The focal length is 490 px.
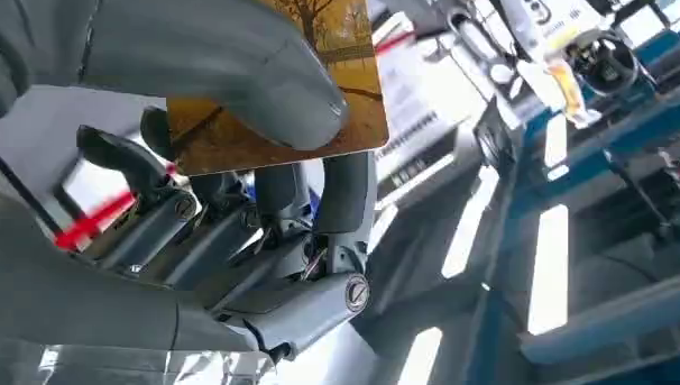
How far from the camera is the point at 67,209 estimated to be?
11.309 feet

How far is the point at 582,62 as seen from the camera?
1888 mm

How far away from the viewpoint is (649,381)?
1983mm

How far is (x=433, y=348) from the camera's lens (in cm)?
312.0

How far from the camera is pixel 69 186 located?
3.335 metres

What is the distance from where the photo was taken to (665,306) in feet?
6.944

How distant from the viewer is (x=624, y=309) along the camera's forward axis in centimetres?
221.6

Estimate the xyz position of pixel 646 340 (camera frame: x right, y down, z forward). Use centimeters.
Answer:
(138.5, 67.0, 221.5)

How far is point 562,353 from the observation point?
2421 mm

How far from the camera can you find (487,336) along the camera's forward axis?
271.6 cm

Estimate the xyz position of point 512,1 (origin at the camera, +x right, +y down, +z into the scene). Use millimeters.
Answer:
(630, -701, 1781)
